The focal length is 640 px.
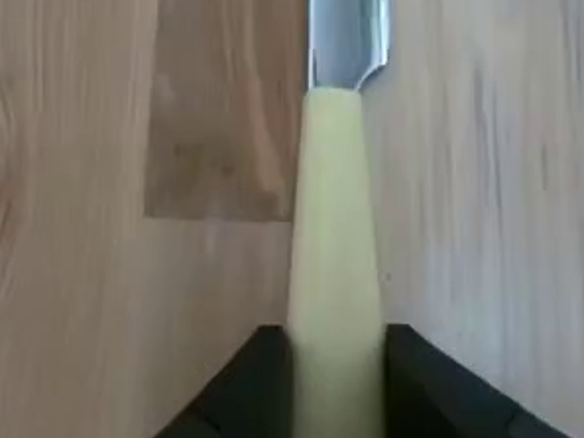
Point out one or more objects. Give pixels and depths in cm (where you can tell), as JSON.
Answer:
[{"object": "wooden table", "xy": [54, 187]}, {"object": "pale-handled knife", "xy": [337, 325], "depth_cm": 10.1}, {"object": "silver-bladed knife", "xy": [341, 187], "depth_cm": 10.6}]

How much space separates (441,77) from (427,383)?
0.054 metres

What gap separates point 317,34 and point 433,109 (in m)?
0.024

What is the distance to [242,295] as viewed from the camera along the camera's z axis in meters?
0.107

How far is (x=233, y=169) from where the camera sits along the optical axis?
0.109 metres

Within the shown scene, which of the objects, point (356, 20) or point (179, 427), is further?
point (356, 20)

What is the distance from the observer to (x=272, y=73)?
0.111 m

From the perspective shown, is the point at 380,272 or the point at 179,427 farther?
the point at 380,272

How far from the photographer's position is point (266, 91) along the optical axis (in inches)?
4.34

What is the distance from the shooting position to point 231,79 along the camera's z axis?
0.111 meters

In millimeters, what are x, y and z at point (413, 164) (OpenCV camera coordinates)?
(21, -9, 109)

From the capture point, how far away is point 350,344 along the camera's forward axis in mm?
100

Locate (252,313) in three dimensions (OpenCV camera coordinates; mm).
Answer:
(-7, 16, 107)

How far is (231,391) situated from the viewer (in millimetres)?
78

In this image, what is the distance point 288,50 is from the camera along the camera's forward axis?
0.364ft

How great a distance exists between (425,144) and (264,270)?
0.113ft
